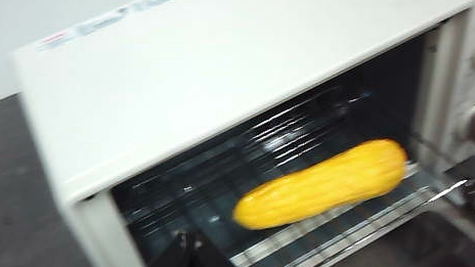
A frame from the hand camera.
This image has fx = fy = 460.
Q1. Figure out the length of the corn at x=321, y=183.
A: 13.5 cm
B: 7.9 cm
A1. A

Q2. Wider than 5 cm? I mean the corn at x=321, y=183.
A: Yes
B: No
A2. B

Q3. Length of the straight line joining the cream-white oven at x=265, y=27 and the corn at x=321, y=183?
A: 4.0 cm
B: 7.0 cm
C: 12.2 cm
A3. C

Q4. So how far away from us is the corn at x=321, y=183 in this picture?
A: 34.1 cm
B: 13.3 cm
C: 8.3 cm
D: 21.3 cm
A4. A

